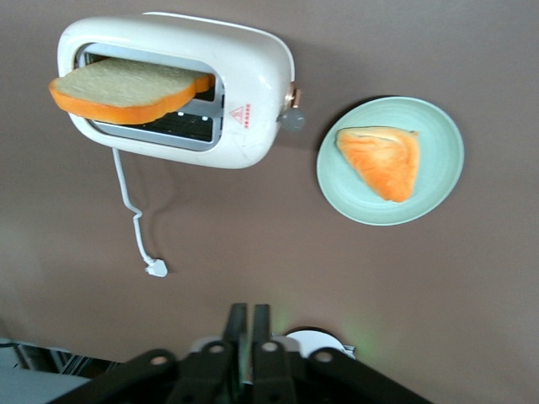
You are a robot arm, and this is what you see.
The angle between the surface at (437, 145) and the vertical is 75 degrees.
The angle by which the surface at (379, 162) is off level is 11 degrees.
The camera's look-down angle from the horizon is 59 degrees.
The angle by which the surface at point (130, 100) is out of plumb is 9 degrees.
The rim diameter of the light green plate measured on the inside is 189 mm.
